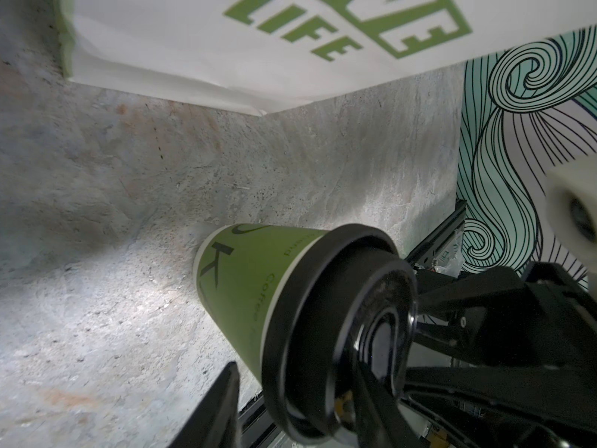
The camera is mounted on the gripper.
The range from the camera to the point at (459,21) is 7.3 centimeters.
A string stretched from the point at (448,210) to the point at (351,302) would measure 52.9 centimeters.
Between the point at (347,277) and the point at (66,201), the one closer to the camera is the point at (347,277).
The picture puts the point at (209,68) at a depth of 9.6 centimeters.
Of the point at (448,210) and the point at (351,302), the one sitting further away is the point at (448,210).
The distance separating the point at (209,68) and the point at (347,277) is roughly 9.1 centimeters.
